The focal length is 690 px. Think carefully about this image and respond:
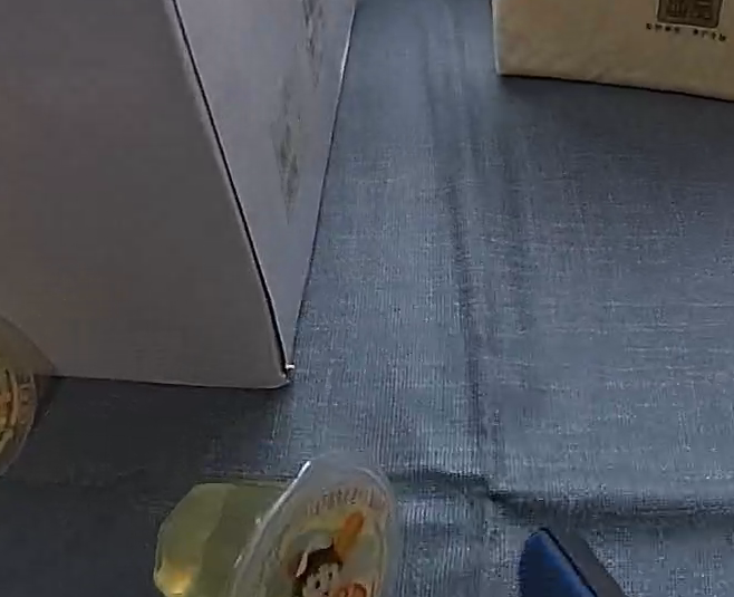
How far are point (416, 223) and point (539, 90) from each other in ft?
0.269

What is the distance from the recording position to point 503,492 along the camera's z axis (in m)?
0.140

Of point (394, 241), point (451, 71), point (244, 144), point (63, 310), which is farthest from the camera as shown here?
point (451, 71)

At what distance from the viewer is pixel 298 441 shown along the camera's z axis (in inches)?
5.98

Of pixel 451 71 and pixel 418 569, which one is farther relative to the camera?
pixel 451 71

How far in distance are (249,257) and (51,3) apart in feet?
0.194

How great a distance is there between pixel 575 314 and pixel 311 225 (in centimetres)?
7.4

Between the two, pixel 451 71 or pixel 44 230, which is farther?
pixel 451 71

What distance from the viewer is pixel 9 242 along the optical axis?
125mm

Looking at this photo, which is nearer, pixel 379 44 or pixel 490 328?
pixel 490 328

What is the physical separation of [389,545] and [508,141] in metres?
0.135

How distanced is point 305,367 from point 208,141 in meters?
0.074

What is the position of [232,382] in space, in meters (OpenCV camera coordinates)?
(-0.032, 0.020, 0.160)

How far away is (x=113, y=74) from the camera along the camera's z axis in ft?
0.308

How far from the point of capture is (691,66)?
0.707 ft

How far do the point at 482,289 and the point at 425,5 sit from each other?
0.161 metres

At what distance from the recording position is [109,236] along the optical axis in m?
0.123

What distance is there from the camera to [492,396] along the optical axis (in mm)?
155

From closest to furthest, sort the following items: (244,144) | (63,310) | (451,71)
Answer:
(244,144) → (63,310) → (451,71)

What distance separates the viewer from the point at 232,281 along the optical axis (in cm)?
13.1

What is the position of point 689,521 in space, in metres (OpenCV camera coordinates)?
(0.072, 0.046, 0.131)

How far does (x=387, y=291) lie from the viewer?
177mm

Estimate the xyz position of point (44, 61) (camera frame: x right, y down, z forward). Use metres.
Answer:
(-0.048, -0.037, 0.092)
